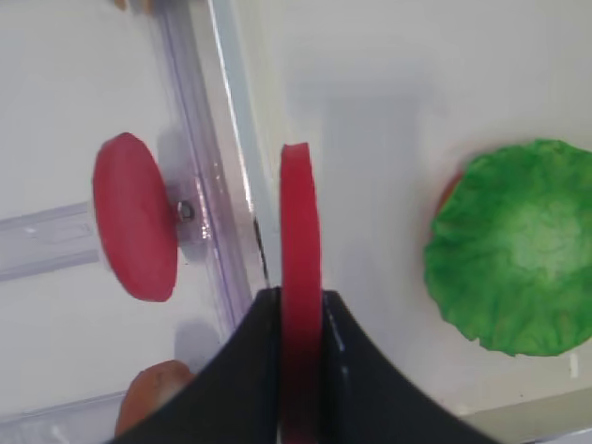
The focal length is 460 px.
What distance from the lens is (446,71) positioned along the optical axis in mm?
252

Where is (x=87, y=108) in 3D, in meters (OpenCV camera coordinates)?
(-0.116, -0.063, 0.254)

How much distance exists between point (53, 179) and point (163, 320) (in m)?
0.101

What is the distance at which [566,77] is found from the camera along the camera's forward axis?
0.828ft

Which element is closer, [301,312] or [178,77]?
[301,312]

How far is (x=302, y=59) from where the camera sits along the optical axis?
251 millimetres

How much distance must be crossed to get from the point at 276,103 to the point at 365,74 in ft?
0.170

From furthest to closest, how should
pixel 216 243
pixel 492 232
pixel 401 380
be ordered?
pixel 216 243, pixel 492 232, pixel 401 380

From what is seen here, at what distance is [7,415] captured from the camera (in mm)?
282

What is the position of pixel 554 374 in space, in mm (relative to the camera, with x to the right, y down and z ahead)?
(156, 91, 283)

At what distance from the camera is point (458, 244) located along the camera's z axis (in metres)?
0.246

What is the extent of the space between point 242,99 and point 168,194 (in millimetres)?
67

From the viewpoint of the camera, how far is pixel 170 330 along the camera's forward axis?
0.275 meters

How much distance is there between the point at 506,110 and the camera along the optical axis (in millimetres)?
255

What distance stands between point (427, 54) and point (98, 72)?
0.593 ft

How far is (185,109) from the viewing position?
10.02 inches

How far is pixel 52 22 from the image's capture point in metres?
0.248

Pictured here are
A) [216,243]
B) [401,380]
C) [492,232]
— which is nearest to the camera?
[401,380]

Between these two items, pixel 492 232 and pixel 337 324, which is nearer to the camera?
pixel 337 324

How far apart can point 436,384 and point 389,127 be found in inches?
6.14

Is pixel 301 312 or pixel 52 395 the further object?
pixel 52 395

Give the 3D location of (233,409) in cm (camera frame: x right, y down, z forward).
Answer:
(-0.9, 2.7, 6.9)

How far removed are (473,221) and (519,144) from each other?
55 millimetres
